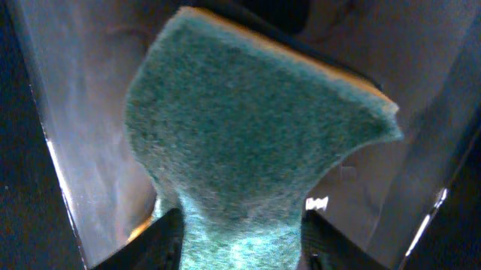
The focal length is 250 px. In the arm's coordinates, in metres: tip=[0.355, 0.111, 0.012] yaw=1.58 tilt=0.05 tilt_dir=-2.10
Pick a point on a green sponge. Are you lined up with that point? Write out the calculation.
Green sponge: pixel (249, 116)
Going straight down, the gripper lands at: (239, 221)
Error right in the picture ≈ 0.003 m
Error up in the picture ≈ 0.048 m
Picture right, in the arm's axes = (cos(yaw), sin(yaw)) = (cos(1.58), sin(1.58)) = (-0.009, 1.000)
Picture up, in the arm's axes = (-sin(yaw), cos(yaw)) = (-1.000, -0.009)
Move = error right × picture right + error up × picture up = 0.003 × (-0.009, 1.000) + 0.048 × (-1.000, -0.009) = (-0.048, 0.003) m
Target = tip + move = (0.355, 0.111) + (-0.048, 0.003) = (0.307, 0.114) m
Distance to move = √((-0.048)² + 0.003²) = 0.048 m
Lined up (within 0.02 m)? 0.048 ≥ 0.02, so no
